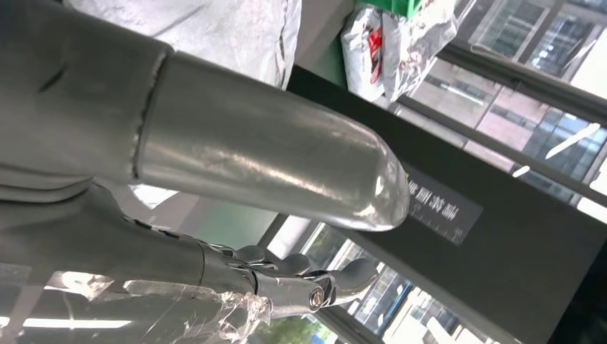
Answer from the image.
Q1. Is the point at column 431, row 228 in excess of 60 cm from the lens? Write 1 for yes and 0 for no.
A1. 0

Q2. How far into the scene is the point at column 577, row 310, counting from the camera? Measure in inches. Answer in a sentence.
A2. The range from the camera to the point at column 577, row 310 is 11.3 in.

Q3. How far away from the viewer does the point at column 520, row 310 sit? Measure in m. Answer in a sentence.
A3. Relative to the camera, the point at column 520, row 310 sits at a depth of 0.297 m.

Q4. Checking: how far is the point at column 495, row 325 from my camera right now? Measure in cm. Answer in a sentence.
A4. From the viewpoint of this photo, the point at column 495, row 325 is 29.9 cm away.

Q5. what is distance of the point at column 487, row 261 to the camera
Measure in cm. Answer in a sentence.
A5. The camera is separated from the point at column 487, row 261 by 31.5 cm.

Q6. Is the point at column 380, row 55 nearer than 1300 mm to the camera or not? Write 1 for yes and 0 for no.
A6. 1

